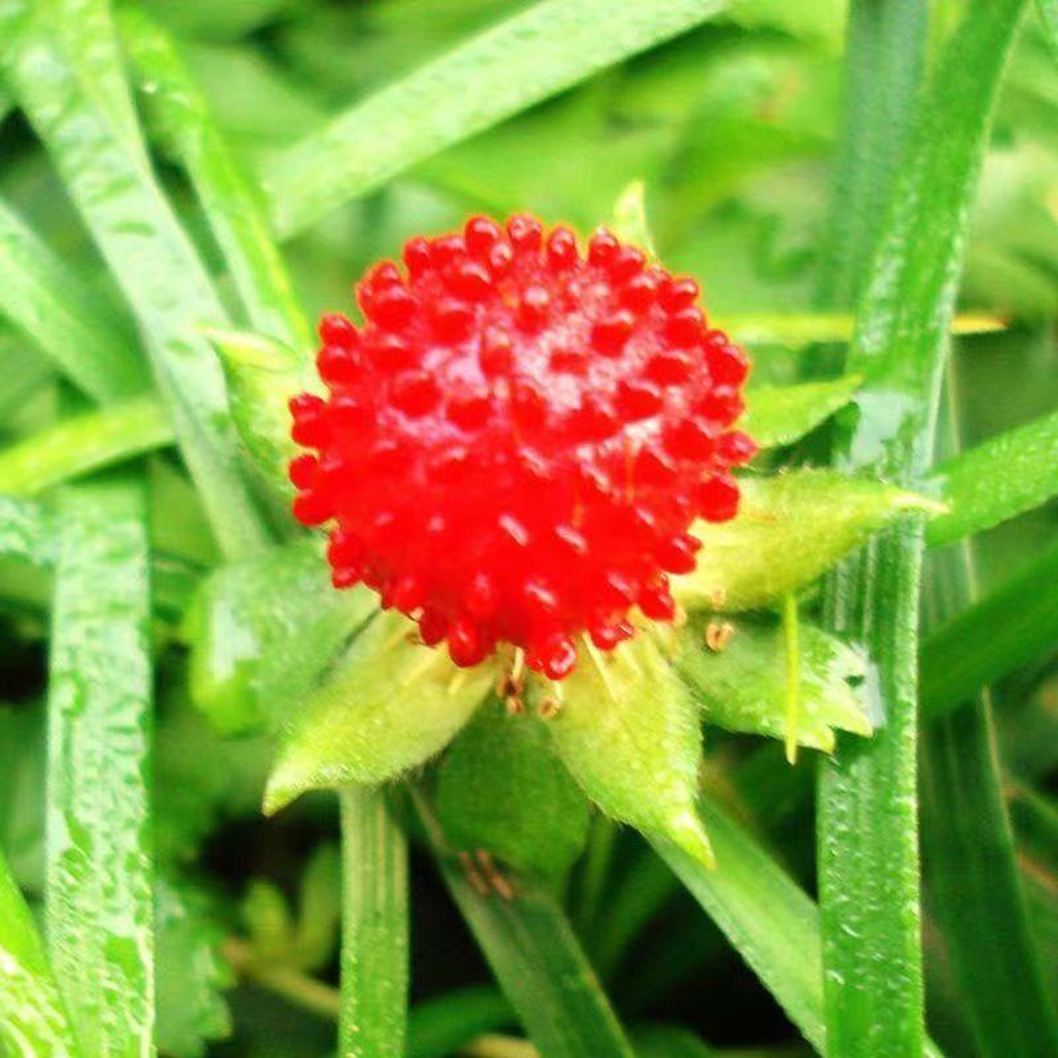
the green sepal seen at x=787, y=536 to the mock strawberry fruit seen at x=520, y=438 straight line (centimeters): 0.8
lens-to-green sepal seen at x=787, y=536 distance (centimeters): 5.5
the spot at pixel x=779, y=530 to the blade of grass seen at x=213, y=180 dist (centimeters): 2.3
